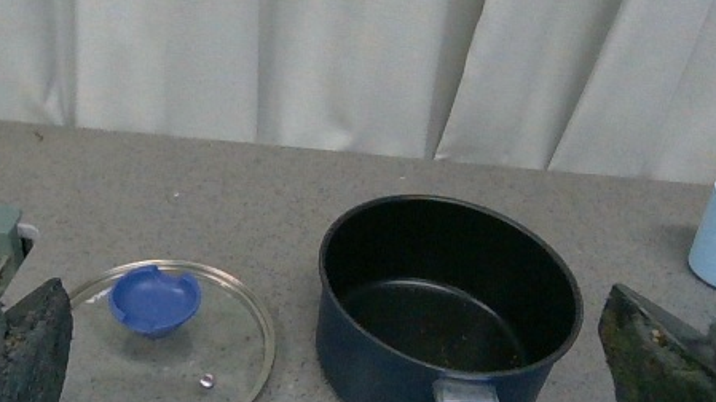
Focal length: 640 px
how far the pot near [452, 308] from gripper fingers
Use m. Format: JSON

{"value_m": 0.430}

